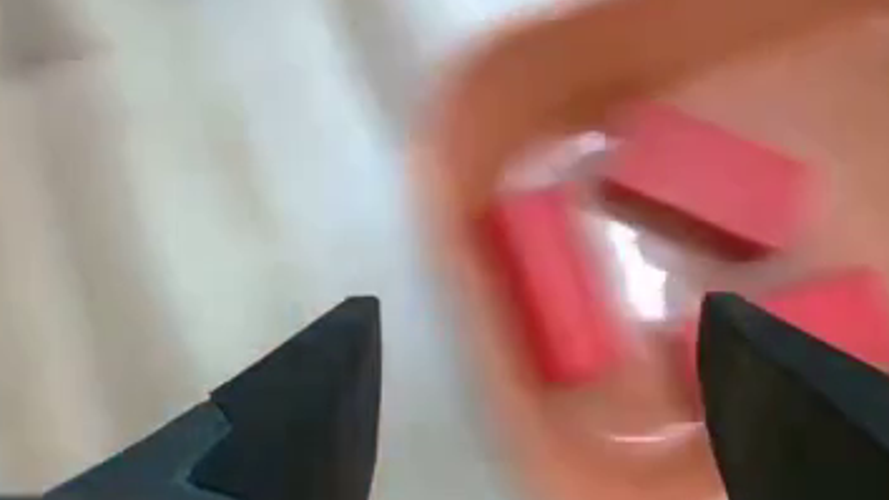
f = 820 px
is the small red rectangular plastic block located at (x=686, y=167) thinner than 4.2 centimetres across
Yep.

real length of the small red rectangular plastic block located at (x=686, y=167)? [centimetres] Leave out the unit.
6.1

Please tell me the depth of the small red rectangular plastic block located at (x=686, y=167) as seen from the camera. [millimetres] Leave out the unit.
253

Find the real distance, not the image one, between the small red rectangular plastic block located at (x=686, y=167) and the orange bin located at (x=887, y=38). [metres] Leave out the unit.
0.095

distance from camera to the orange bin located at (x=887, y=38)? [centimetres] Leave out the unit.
28.1

